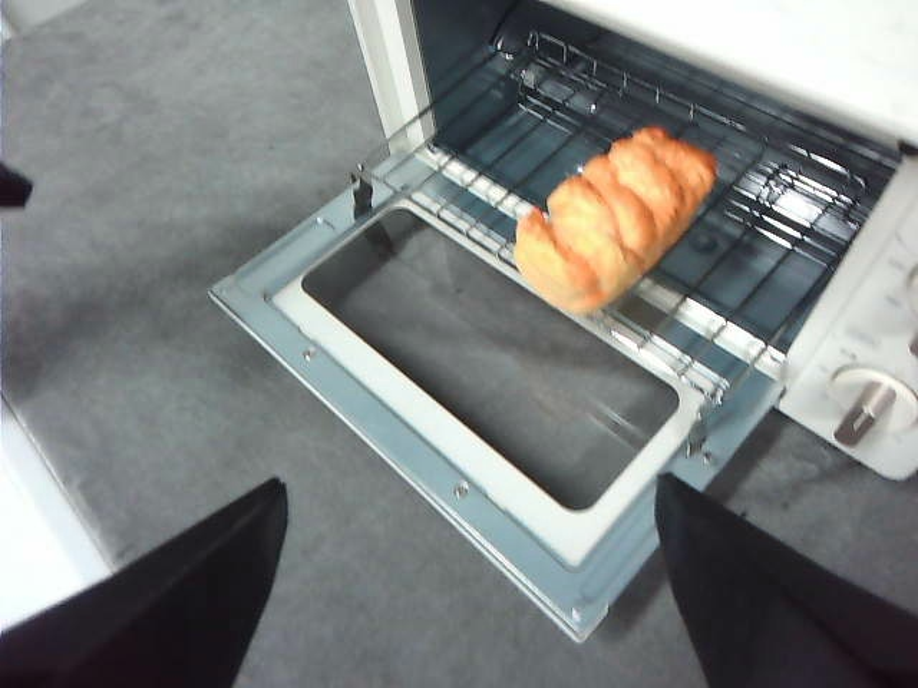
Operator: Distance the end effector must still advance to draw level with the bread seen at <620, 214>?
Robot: 19.7cm in the pointing direction.
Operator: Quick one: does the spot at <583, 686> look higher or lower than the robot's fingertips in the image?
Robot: The spot at <583, 686> is lower in the image.
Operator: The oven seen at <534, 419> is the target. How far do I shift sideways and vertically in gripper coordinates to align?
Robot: Move 3.7cm to the right and 10.6cm down.
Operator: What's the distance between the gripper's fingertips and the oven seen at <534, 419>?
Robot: It measures 25.6cm.
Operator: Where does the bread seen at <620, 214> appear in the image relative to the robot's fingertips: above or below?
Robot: In the image, the bread seen at <620, 214> is above the robot's fingertips.
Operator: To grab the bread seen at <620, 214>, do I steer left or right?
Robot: It's right for the bread seen at <620, 214>.
